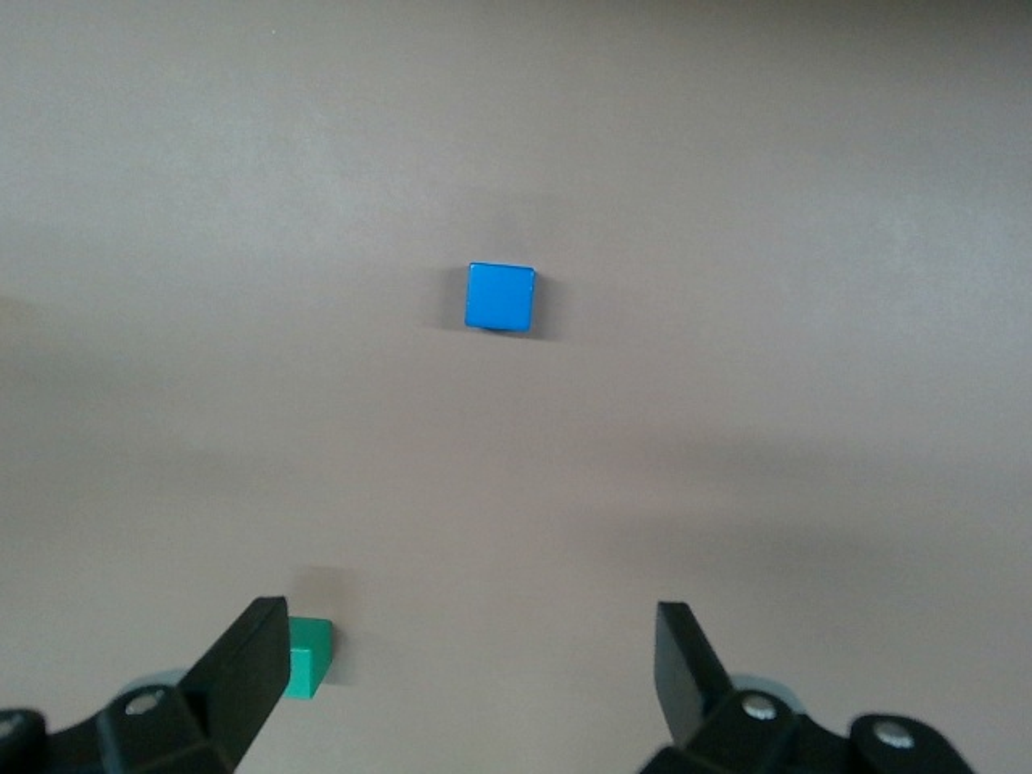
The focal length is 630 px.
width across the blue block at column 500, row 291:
5 cm
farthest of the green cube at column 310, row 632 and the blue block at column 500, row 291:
The green cube
